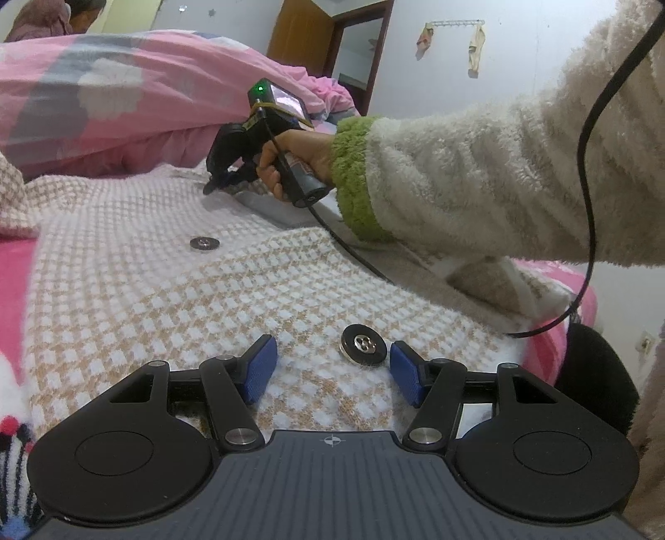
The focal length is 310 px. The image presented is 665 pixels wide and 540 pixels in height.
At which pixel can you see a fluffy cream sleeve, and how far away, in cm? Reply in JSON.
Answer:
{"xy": [477, 175], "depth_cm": 20.2}

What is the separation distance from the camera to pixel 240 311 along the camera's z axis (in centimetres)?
17.0

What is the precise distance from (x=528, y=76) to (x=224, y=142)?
166.5 cm

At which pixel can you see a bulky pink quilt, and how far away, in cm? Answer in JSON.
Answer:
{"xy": [104, 104], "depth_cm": 36.0}

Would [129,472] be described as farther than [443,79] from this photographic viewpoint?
No

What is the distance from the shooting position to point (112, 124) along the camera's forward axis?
0.399 metres

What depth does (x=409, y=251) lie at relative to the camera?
0.304 meters

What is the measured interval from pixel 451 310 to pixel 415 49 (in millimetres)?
2207

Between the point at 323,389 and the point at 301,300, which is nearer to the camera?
the point at 323,389

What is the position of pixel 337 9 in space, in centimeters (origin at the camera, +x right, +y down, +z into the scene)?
(3.7, -259.7, 225.9)

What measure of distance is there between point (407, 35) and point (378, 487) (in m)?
2.481

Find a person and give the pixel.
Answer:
(54, 16)

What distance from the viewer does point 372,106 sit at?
2.090 m

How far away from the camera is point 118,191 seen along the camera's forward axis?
0.337m

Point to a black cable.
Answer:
[582, 163]

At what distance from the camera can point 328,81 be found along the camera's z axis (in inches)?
39.57

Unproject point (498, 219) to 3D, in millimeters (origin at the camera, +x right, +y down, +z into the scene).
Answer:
(123, -39, 206)

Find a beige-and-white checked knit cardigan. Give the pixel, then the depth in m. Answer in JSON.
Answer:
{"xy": [166, 299], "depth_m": 0.161}

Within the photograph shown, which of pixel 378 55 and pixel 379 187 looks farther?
pixel 378 55

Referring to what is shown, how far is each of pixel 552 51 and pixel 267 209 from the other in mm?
1751

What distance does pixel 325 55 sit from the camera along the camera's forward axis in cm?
247.7

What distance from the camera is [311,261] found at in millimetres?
254
